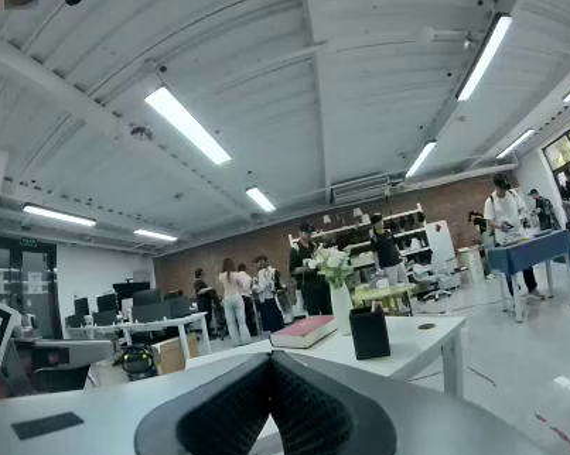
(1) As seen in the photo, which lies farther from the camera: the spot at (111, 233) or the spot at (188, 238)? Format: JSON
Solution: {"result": "spot at (188, 238)"}
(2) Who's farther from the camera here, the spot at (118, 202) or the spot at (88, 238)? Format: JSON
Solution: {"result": "spot at (88, 238)"}
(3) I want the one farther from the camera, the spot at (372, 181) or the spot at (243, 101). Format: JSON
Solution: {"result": "spot at (372, 181)"}
